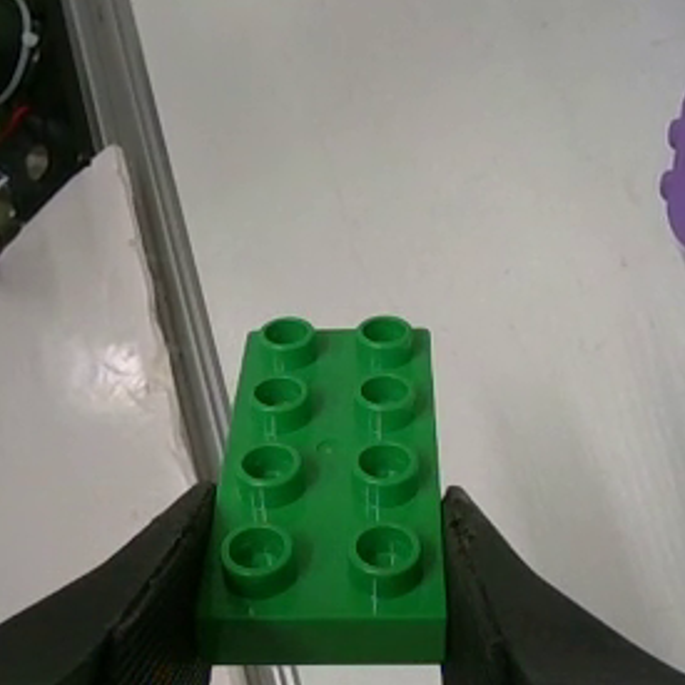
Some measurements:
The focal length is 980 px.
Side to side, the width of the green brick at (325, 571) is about 31 millimeters.
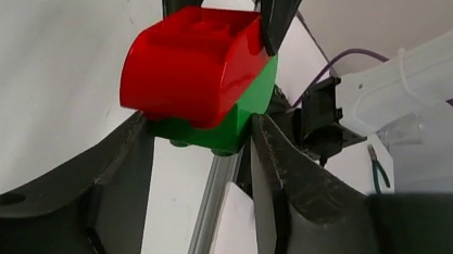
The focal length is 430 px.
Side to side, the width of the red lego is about 43 millimeters.
